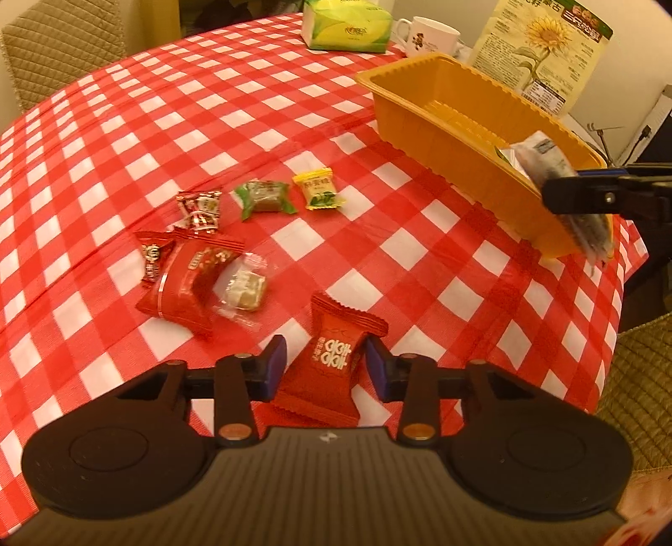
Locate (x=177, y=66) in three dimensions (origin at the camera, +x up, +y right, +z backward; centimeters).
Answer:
(30.1, -22.9, -36.3)

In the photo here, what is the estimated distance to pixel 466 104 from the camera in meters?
0.352

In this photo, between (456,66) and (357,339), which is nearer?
(357,339)

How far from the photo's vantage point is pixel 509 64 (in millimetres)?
368

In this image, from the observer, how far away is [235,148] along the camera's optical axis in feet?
0.871

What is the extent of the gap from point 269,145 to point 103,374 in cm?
23.2

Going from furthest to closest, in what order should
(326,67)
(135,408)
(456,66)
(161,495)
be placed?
(326,67) > (456,66) > (135,408) > (161,495)

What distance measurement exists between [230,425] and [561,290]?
0.954ft

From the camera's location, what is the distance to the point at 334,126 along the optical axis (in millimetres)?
295

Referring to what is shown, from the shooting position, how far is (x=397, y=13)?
1.017 m

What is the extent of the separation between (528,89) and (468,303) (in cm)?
41.3

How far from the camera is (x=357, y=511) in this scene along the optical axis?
1.55 inches

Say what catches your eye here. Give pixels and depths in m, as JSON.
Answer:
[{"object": "red snack packet", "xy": [330, 361], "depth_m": 0.154}]

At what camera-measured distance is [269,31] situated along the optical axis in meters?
0.474

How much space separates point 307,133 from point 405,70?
0.440 ft

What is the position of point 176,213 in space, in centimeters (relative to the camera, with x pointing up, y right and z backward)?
(3.9, -11.5, -21.6)

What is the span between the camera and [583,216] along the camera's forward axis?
124 mm

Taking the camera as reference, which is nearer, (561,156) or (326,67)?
(561,156)
